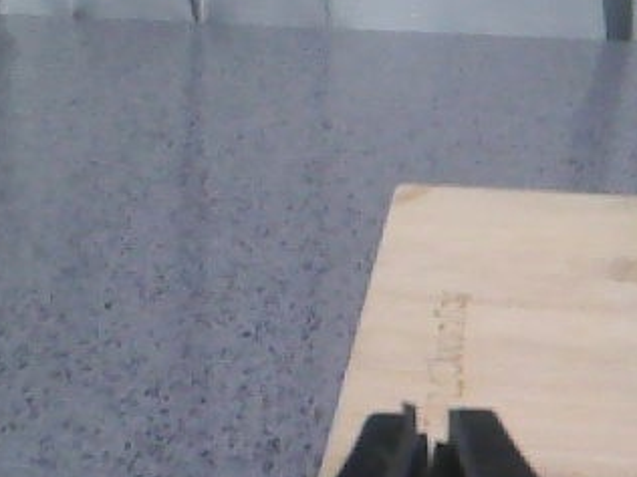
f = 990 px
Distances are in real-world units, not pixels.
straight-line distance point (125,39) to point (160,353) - 393 mm
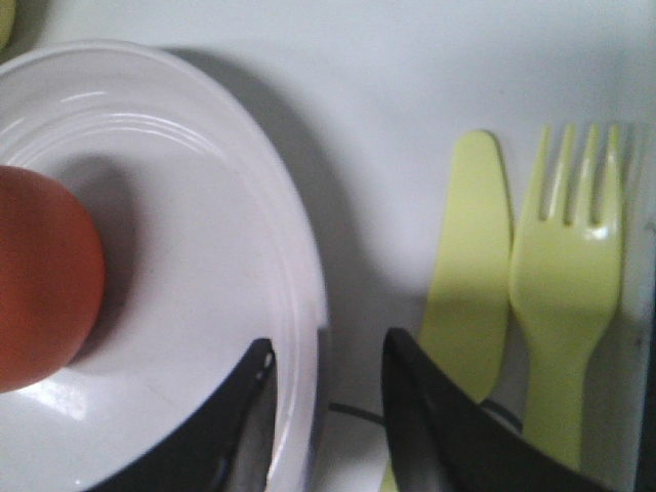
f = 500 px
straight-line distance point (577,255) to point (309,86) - 96 mm
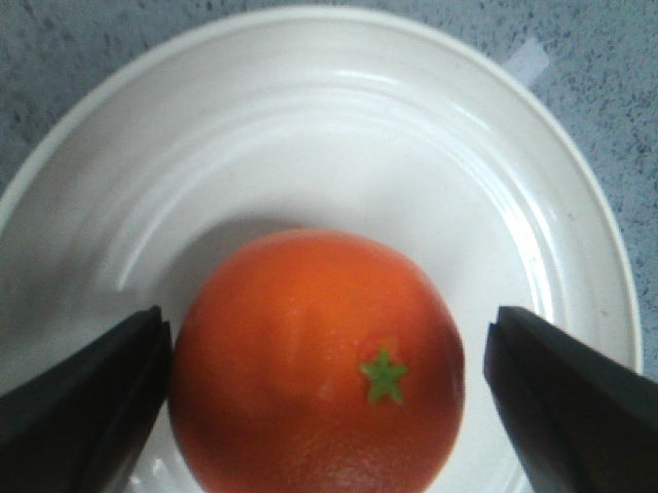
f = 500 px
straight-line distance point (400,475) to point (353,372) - 23 mm
